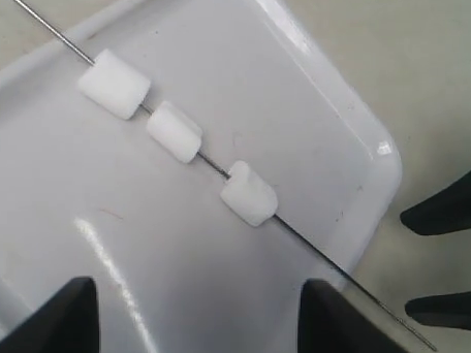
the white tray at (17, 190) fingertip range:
13 cm
